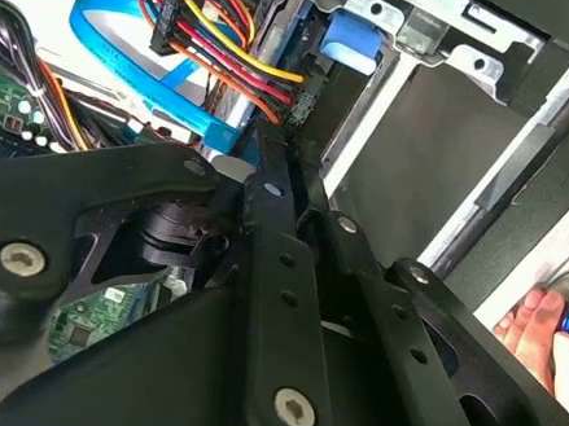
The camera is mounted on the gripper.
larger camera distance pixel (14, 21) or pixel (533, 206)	Pixel (14, 21).
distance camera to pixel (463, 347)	10.8 centimetres.
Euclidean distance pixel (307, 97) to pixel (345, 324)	7.2 centimetres.
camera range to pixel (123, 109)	25.7 centimetres.
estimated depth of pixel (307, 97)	14.9 centimetres.
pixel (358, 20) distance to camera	14.8 centimetres.
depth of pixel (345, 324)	10.3 centimetres.
